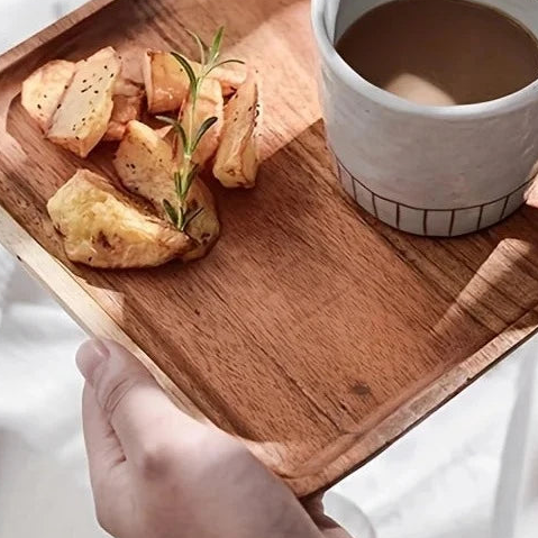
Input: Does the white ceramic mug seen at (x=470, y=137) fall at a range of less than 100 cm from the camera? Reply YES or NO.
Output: YES
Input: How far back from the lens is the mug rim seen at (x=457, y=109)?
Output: 62.5 cm or so.
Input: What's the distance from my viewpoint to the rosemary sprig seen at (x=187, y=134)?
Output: 69.5 cm, roughly.
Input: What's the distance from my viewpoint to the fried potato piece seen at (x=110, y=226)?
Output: I'd estimate 66.7 cm.
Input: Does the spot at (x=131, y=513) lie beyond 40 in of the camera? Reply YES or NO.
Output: NO
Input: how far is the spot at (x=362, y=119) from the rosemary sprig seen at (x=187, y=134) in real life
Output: roughly 7.8 cm
